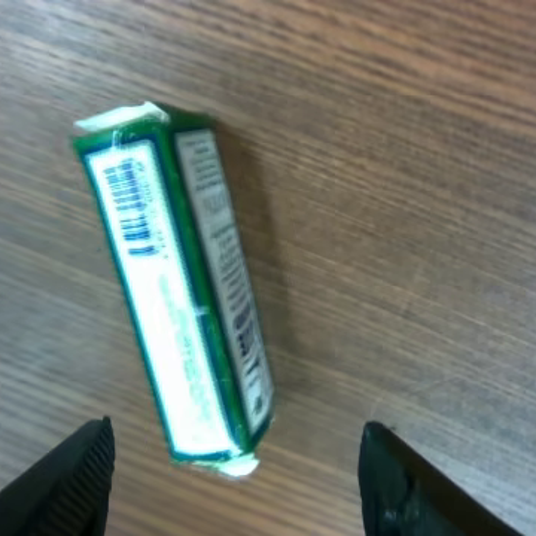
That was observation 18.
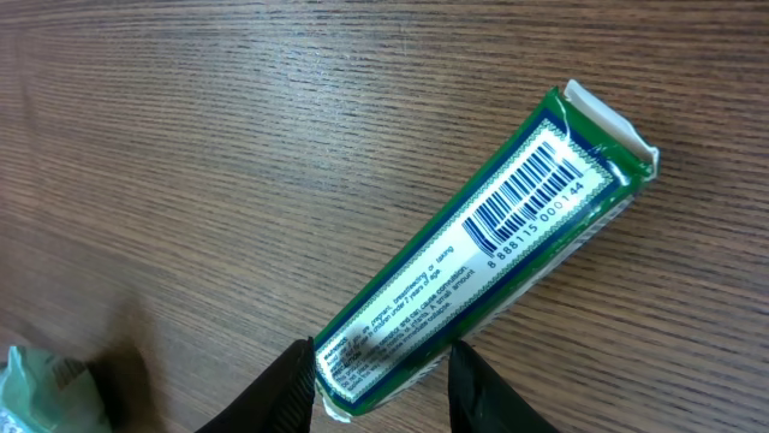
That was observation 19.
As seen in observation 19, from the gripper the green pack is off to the right.
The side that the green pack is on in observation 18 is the left.
